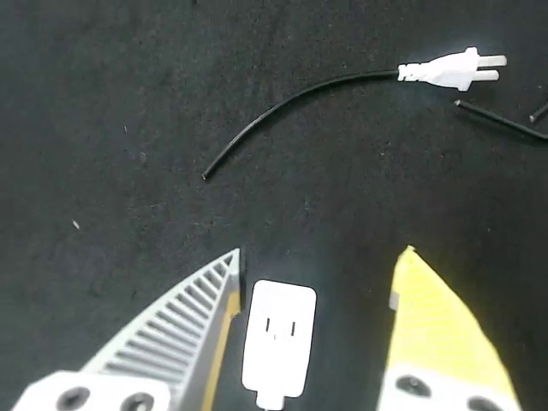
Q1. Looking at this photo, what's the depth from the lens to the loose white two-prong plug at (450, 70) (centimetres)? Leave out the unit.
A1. 21.0

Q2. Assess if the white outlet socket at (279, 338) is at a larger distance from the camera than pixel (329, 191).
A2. Nope.

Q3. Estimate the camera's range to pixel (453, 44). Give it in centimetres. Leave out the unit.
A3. 22.6

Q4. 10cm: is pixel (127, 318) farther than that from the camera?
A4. Yep.

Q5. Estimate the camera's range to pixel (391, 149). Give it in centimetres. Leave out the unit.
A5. 21.3

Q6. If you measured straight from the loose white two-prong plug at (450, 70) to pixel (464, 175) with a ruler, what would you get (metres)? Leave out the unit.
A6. 0.056

